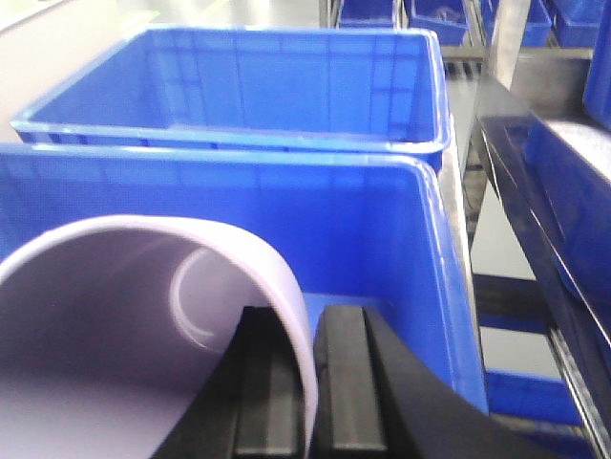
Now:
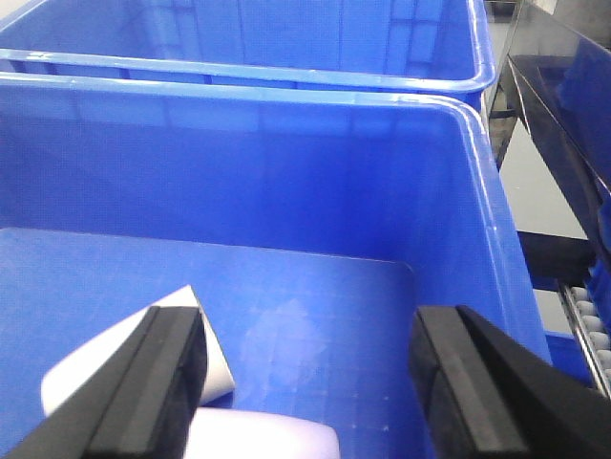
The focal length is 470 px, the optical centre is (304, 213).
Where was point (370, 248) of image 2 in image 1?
[355, 286]
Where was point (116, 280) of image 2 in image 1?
hidden
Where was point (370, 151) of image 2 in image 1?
[349, 202]
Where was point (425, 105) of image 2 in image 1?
[390, 164]
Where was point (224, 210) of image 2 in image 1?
hidden
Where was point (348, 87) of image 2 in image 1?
[329, 150]
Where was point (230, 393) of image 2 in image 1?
hidden
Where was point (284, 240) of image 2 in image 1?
hidden
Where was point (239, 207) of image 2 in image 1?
hidden
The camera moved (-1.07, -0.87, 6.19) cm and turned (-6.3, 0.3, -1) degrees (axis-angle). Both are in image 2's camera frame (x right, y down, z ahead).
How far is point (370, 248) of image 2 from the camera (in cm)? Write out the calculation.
Match in image 1: (355, 286)
Lens distortion: small
Corrected for the turn = (355, 286) rotated by (6.3, -0.3, 1) degrees = (351, 235)
Shift in x = 351 - 370 = -19 px
Pixels from centre = 351 - 304 = 47 px
Depth = (focal length * move right - pixels from centre * move ahead) / shift = (470 * (-1.07) - 47 * 6.19) / (-19) = (-502.9 - 290.93) / (-19) = -793.83 / (-19) = 41.8 cm
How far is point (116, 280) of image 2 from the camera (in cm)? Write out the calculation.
Match in image 1: hidden, so can't triangulate
Estimated depth ≈ 40.5 cm
